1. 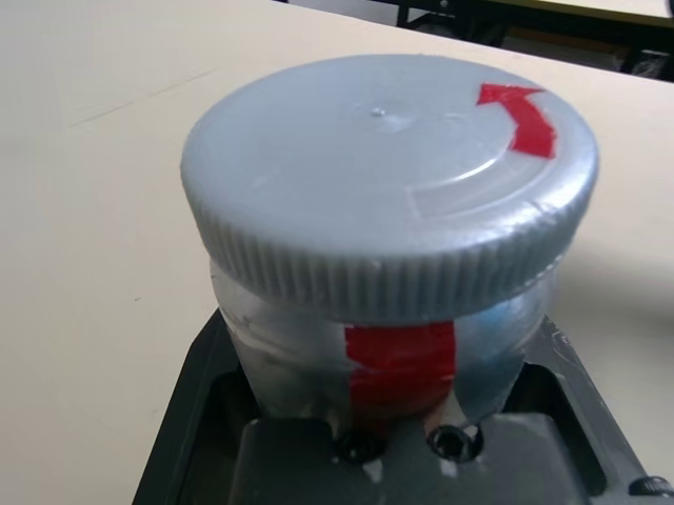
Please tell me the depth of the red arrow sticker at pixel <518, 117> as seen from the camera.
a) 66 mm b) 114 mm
a
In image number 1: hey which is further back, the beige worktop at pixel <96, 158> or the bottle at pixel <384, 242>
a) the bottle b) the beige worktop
b
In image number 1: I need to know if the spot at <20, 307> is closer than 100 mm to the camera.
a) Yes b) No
b
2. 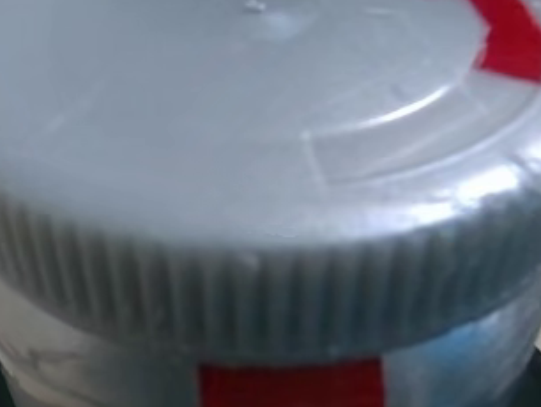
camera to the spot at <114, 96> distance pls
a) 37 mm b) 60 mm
b
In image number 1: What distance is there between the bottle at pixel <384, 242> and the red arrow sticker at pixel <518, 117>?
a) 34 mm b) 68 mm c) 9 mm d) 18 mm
a
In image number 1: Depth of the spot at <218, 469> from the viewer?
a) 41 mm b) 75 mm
b
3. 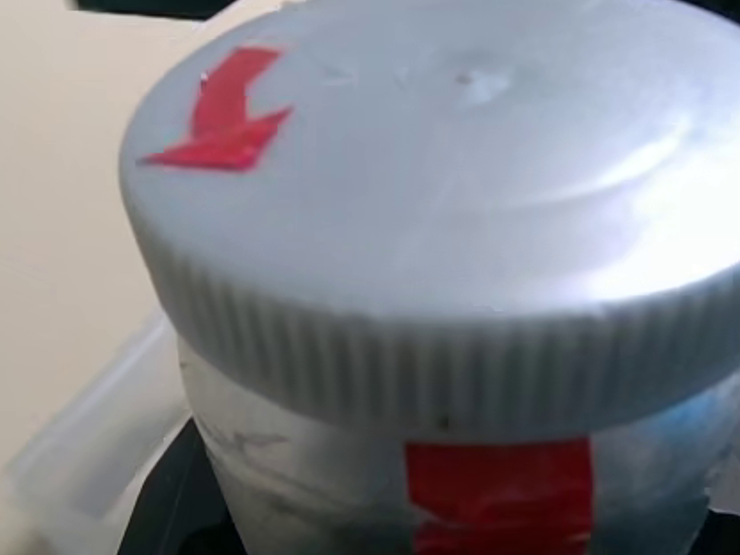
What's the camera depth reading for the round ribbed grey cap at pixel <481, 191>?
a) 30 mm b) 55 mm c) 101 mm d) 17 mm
b
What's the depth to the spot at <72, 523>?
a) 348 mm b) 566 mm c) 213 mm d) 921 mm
c
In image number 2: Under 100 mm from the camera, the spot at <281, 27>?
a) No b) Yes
b
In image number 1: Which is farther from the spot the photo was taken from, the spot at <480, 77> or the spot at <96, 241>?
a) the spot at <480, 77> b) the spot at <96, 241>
b
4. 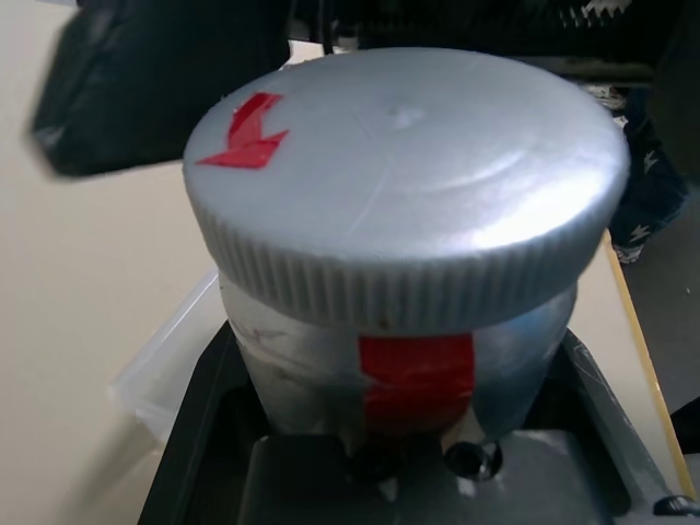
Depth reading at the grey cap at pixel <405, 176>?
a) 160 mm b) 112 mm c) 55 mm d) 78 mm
c
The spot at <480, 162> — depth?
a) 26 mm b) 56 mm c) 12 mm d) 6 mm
b
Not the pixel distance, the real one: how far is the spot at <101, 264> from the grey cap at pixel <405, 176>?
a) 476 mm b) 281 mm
b
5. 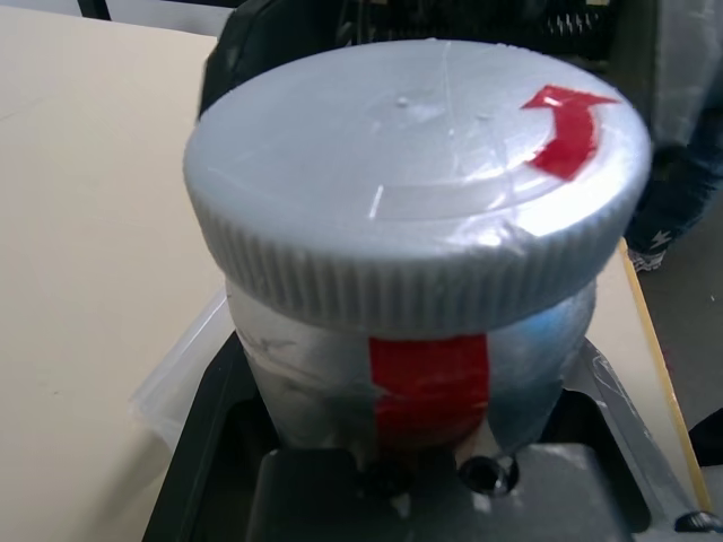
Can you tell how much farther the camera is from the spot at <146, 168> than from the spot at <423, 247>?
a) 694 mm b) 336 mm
b
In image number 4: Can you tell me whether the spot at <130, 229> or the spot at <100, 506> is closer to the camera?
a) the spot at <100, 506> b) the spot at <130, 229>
a
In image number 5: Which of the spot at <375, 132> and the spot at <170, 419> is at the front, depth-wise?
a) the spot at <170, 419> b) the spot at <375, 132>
b
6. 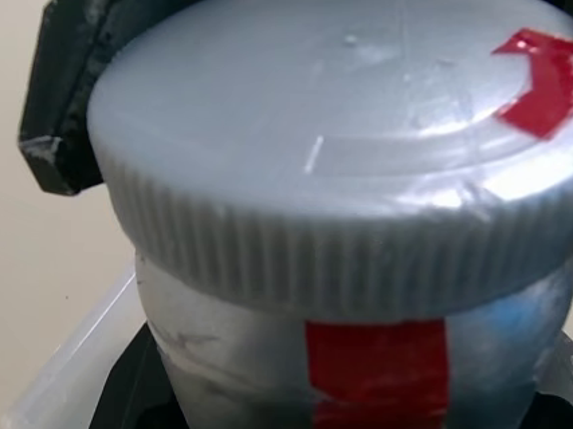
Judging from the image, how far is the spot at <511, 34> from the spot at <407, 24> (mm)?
12 mm
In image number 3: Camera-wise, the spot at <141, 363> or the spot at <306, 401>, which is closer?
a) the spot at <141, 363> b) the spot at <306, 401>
b
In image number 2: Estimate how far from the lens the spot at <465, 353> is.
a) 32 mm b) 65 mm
b
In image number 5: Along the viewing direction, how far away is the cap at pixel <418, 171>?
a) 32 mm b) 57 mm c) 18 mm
b
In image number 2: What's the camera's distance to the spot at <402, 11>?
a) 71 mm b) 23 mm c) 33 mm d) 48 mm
a
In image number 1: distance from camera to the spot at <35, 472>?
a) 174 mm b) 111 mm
a
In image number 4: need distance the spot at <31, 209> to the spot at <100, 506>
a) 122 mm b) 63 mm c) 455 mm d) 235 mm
d
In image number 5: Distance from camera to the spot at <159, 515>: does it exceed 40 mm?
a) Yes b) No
a
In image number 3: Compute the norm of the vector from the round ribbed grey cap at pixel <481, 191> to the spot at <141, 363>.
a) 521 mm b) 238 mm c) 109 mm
b
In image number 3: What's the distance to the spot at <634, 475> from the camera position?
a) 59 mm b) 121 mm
a
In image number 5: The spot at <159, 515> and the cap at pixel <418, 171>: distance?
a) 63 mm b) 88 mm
a
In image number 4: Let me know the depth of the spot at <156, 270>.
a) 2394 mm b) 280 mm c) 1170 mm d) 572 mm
b
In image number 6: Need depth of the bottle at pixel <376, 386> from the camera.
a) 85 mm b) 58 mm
b
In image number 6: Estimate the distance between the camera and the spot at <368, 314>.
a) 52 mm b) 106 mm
a
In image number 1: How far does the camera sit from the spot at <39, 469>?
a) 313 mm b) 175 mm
b
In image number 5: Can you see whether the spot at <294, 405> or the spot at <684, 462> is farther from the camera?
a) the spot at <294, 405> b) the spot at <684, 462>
b
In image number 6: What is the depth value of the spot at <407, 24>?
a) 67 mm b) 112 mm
a
